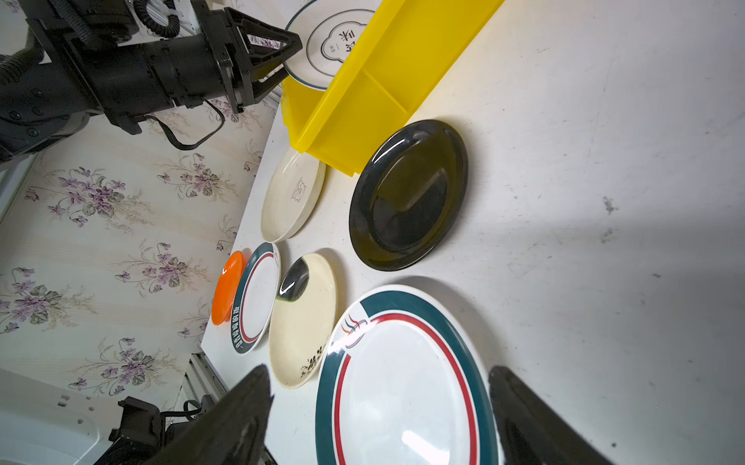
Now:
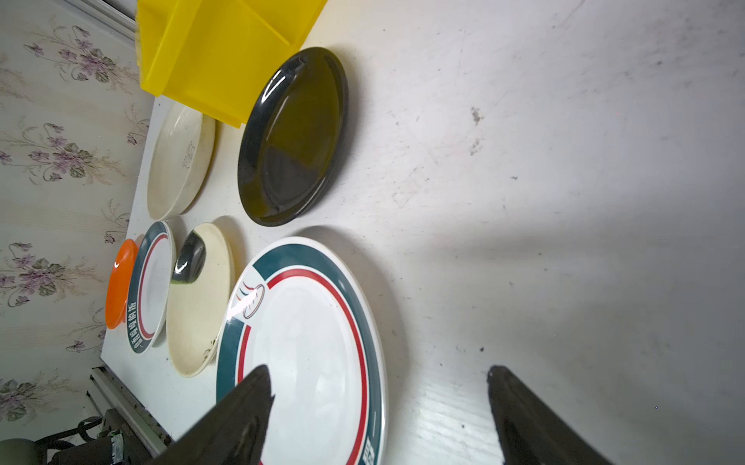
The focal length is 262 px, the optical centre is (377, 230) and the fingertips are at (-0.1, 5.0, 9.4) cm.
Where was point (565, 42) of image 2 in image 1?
[722, 149]
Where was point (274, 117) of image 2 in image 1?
[387, 172]
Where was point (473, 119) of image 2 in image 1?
[605, 208]
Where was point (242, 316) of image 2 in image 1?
[344, 345]
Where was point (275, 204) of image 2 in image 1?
[384, 250]
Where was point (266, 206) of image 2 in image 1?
[374, 250]
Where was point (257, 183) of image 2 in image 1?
[366, 227]
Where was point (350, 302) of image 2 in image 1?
[462, 359]
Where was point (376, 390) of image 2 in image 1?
[492, 455]
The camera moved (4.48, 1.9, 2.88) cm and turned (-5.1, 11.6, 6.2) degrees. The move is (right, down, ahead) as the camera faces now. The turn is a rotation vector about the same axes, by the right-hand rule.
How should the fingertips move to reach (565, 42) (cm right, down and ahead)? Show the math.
Match in image 1: (722, 149)
Lens distortion: small, but non-square pixels can throw off triangulation
Depth by eye ≈ 12.8 cm
Right of the camera ≈ 9.2 cm
Down from the camera ≈ -8.7 cm
From the fingertips = (right, down, depth) - fingertips = (9.2, -8.7, 12.8) - (-0.1, 5.0, 9.4) = (9.3, -13.7, 3.4) cm
Between the fingers? no
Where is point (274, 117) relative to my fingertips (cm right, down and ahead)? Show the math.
Match in image 1: (387, 172)
Lens distortion: small
Corrected for the turn = (387, 172) rotated by (5.1, -11.6, -6.2) degrees = (325, 148)
Parallax in x = 325 - 274 = 51 px
Pixels from centre = 325 - 377 = -52 px
Depth = (focal length · move right - pixels from centre · move ahead) / parallax = (262 · 4.48 - (-52) · 2.88) / 51 = (1173.76 - (-149.76)) / 51 = 1323.52 / 51 = 26.0 cm
Right of the camera ≈ -10.2 cm
Down from the camera ≈ -10.5 cm
From the fingertips = (right, down, depth) - fingertips = (-10.2, -10.5, 26.0) - (-0.1, 5.0, 9.4) = (-10.1, -15.5, 16.6) cm
Between the fingers? no
